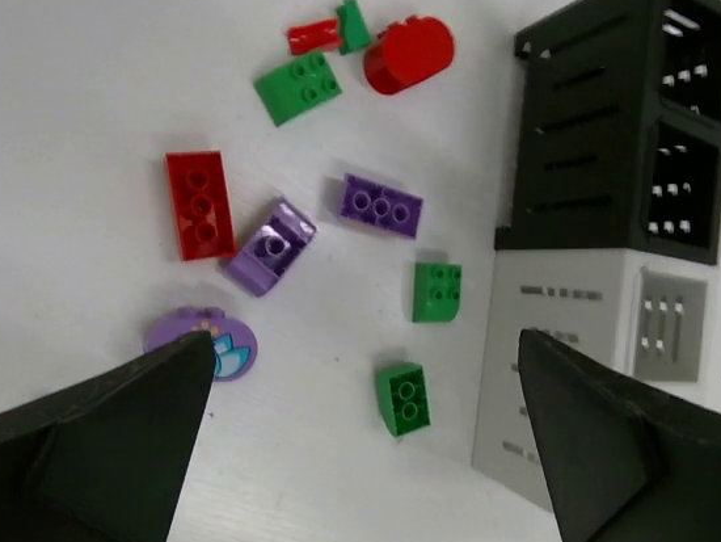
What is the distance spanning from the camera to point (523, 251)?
40.4 cm

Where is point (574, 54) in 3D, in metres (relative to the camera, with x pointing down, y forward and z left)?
(-0.161, 0.376, -0.159)

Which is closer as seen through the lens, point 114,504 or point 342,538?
point 114,504

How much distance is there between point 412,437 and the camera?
1.324 ft

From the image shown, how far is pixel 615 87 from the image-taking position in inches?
13.41

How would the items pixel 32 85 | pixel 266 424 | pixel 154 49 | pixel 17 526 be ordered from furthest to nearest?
pixel 266 424 > pixel 154 49 > pixel 32 85 > pixel 17 526

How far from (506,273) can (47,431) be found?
14.92 inches

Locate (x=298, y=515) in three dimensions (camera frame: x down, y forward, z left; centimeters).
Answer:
(17.5, 36.4, 4.5)

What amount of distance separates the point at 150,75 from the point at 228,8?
6.9cm

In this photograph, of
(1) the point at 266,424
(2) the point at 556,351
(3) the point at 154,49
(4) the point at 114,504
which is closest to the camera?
(4) the point at 114,504

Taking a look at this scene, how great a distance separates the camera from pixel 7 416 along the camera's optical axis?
0.090 metres

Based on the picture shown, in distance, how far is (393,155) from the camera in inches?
15.35

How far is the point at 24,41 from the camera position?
0.288m

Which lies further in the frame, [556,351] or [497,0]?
[497,0]

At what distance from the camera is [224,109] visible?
33.5 cm

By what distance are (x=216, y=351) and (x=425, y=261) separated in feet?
0.580

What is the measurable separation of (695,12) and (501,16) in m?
0.144

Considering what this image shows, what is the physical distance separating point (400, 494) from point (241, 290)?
20.6cm

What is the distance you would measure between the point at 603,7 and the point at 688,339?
0.808 ft

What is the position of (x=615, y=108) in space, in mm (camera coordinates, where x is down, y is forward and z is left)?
(-110, 342, -173)

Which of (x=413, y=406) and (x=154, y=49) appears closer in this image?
(x=154, y=49)

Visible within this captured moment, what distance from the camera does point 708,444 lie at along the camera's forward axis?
6.3cm

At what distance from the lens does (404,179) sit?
39.5cm
